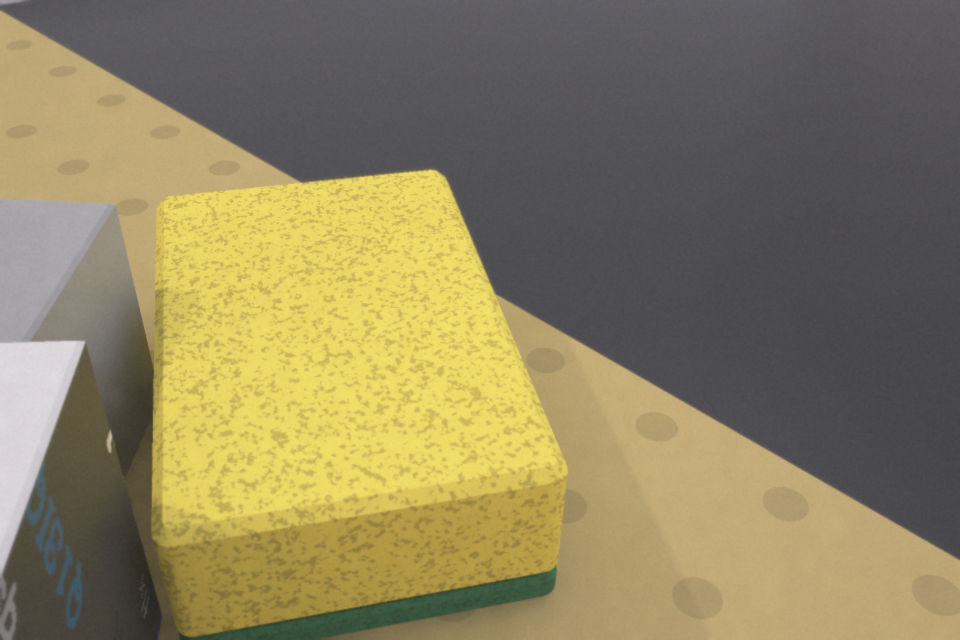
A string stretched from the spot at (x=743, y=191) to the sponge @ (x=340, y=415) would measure 80.9 inches.
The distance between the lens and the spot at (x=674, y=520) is 7.9 inches.
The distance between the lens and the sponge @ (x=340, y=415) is 6.9 inches.
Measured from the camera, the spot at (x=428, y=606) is 7.0 inches away.
